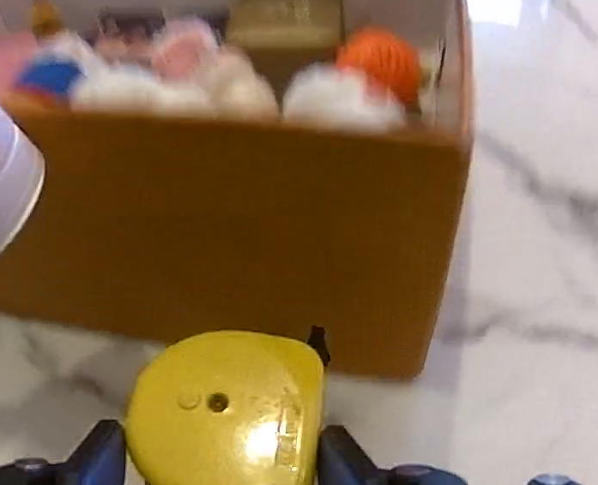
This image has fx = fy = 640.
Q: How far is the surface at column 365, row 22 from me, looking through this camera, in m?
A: 0.354 metres
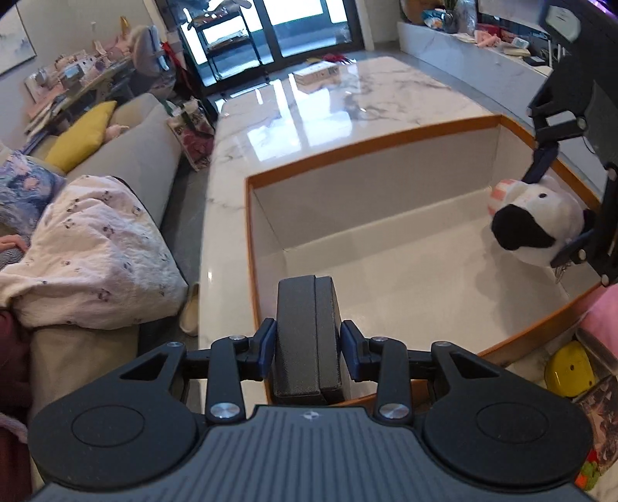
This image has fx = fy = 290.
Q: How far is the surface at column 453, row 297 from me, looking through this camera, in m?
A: 0.260 metres
